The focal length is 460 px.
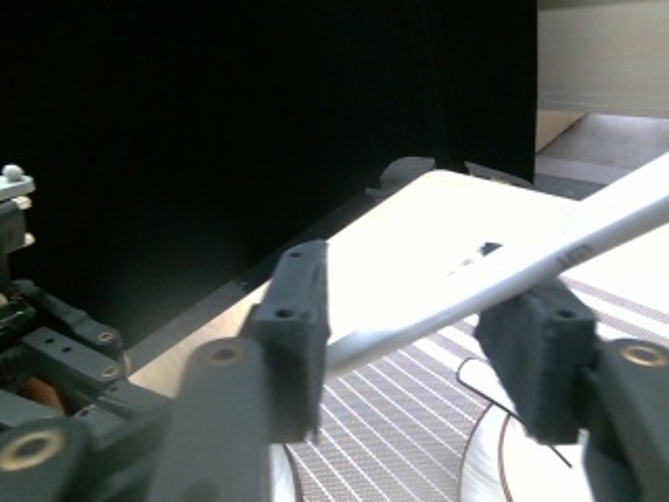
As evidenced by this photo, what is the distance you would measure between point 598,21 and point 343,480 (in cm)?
154.7

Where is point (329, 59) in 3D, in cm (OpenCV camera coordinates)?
(-1.4, -60.8, 144.0)

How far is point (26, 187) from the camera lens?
17.0 cm

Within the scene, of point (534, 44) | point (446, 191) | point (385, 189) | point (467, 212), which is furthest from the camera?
point (385, 189)

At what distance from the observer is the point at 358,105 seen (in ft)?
5.16

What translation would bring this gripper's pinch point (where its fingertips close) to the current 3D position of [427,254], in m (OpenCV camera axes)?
(0.082, -0.005, 0.360)

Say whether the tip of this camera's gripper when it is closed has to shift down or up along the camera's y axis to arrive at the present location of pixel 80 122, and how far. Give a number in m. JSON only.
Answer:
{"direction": "up", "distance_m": 0.303}

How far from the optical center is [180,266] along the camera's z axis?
135.5 centimetres

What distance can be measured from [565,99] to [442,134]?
45.1 cm

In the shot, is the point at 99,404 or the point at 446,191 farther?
the point at 446,191

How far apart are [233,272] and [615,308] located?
1263 millimetres

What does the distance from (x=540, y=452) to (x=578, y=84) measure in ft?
5.25

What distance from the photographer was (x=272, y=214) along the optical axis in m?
1.51

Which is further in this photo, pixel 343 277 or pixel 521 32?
pixel 521 32

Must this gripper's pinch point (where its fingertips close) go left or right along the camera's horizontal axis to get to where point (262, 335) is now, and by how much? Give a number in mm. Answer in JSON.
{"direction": "left", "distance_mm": 28}

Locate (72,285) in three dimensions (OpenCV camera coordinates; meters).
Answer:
(-0.658, 0.087, 1.181)

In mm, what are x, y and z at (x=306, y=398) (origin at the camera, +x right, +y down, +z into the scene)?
(-5, 25, 78)

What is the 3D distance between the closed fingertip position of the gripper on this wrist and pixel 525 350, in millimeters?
40

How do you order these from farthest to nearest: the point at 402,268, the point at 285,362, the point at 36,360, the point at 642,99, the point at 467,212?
the point at 642,99 > the point at 467,212 > the point at 402,268 > the point at 36,360 > the point at 285,362

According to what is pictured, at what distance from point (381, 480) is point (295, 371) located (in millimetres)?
256

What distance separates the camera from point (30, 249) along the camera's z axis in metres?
1.10

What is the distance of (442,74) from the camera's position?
1.46 metres

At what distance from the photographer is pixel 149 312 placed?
4.394ft

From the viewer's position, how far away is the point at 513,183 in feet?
5.37

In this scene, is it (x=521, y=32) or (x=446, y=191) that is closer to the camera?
(x=446, y=191)

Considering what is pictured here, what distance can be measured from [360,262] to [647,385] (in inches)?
17.30

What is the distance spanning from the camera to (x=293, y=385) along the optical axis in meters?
0.08
